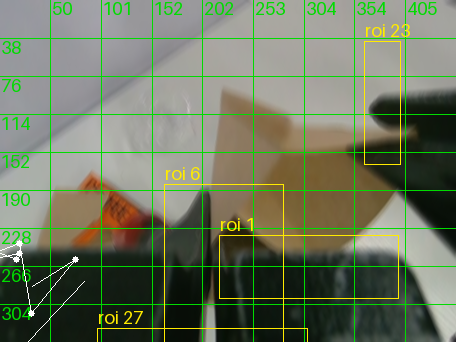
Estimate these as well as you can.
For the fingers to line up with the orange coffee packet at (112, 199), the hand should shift 170 millimetres to the left.
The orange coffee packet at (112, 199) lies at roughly 498 millimetres from the camera.
